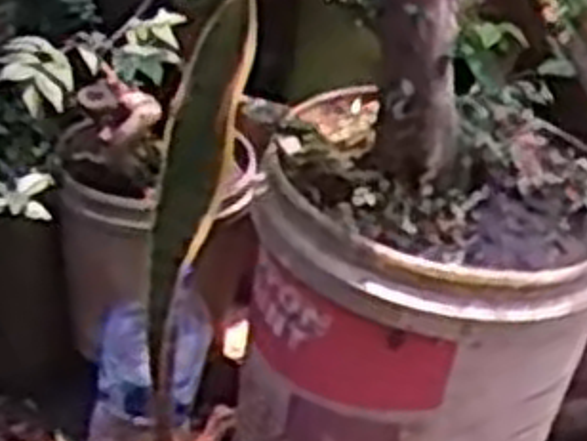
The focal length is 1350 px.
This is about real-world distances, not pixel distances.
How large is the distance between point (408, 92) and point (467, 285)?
16.4 centimetres

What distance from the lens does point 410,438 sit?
1.134 meters

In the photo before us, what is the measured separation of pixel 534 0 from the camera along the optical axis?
1349 millimetres

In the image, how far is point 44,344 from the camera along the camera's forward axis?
56.07 inches

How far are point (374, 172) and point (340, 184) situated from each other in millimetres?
31

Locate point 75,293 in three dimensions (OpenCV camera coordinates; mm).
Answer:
(-223, 74, 1367)

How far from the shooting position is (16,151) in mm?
1302

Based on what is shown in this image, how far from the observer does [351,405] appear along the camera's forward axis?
1138 millimetres

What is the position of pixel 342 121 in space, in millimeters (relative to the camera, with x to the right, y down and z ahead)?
(44, -90, 1247)

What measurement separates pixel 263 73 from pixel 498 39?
1.159 ft

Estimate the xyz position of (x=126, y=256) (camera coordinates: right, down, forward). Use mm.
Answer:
(-165, 36, 1330)

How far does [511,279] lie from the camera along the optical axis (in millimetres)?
1051

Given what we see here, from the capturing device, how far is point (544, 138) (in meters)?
1.232

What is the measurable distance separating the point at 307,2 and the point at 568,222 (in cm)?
48.3

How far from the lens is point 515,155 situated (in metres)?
1.214

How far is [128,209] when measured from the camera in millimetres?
1297
